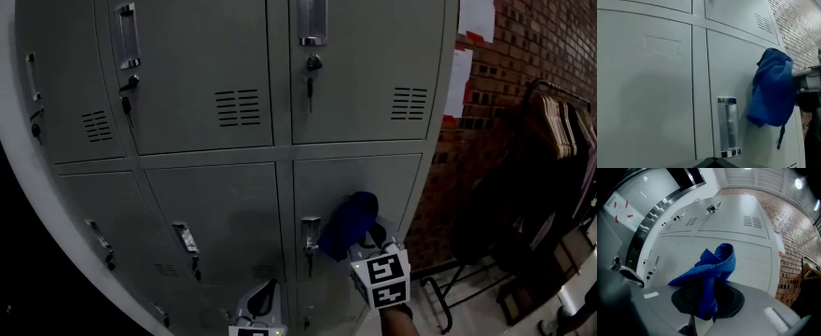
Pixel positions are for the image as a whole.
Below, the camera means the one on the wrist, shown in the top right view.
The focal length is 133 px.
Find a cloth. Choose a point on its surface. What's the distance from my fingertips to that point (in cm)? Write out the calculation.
Where the fingertips would meet: at (724, 156), depth ≈ 11.0 cm
Cloth: at (773, 86), depth ≈ 20.6 cm
Forward = object depth − fingertip depth = 20.6 − 11.0 = 9.6 cm
Right of the fingertips ≈ 8.5 cm
Down from the fingertips ≈ -6.8 cm
Distance = √(forward² + right² + down²) = √(9.6² + 8.5² + (-6.8)²) = 14.5 cm
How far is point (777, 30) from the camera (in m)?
0.420
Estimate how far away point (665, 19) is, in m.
0.223
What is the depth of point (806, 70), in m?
0.175
